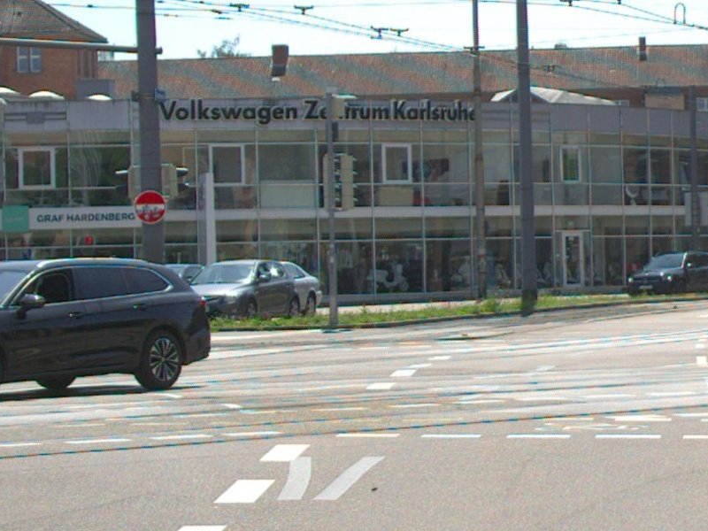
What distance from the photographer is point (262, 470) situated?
2106 cm

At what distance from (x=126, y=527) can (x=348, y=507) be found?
1648mm

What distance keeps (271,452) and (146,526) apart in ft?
17.0

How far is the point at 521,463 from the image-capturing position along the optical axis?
21.5 m

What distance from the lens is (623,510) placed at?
18.2 meters

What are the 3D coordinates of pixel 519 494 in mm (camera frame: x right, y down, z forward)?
(1046, 1444, 19214)

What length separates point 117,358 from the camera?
3313 centimetres

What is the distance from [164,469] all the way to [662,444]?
166 inches

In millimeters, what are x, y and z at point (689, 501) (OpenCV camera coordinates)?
(2089, 1463, 18805)

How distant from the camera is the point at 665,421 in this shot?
25.5 meters

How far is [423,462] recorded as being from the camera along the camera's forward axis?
70.7 feet

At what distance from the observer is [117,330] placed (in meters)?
33.2

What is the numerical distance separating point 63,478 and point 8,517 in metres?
2.38

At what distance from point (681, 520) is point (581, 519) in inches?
23.0

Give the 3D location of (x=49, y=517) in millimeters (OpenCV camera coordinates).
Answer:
(-1814, 1489, 18184)

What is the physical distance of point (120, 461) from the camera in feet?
71.9

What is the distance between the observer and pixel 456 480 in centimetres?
2016
